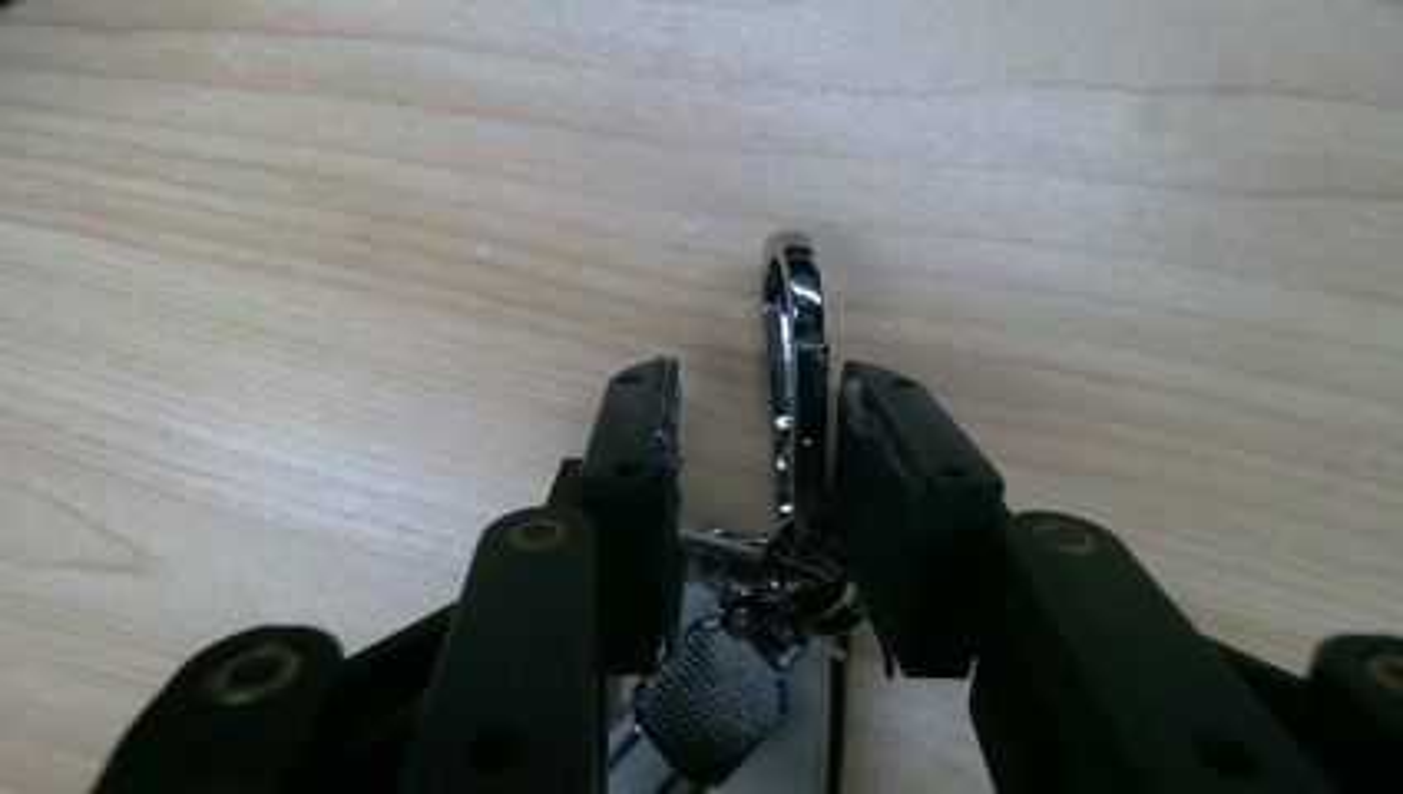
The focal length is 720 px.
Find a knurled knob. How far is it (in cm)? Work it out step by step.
Position in the image: (709, 716)
Edge pixels: (659, 751), (760, 650)
Span in the image = sqrt((760 - 659)^2 + (751 - 650)^2) = 143 px
Actual span: about 1.6 cm
Distance from the camera = focal length * actual span / span in the image = 720 * 1.6 / 143 = 8.1 cm
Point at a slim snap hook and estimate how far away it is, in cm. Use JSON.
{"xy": [795, 355], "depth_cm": 9.0}
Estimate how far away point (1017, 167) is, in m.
0.111
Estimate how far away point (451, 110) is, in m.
0.112
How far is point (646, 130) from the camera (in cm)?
11.2
